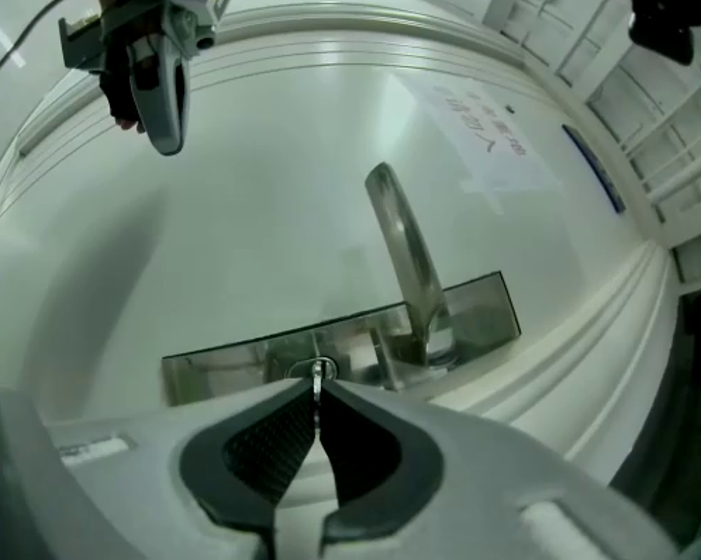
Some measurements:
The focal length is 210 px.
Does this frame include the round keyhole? yep
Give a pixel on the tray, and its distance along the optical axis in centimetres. not in this picture
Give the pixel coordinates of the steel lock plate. x=487, y=313
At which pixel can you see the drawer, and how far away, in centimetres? drawer not found
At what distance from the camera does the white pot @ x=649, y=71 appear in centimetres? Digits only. not in the image
